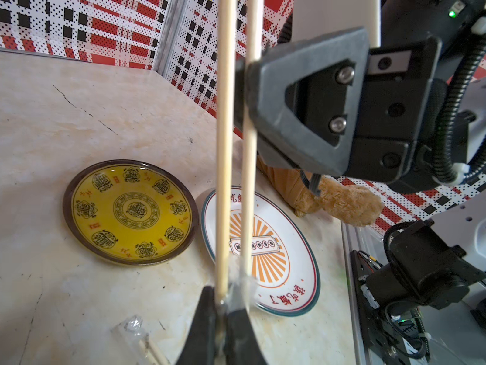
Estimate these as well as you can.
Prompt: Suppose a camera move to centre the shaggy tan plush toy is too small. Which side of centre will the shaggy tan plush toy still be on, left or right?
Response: right

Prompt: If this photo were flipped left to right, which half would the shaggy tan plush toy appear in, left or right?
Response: left

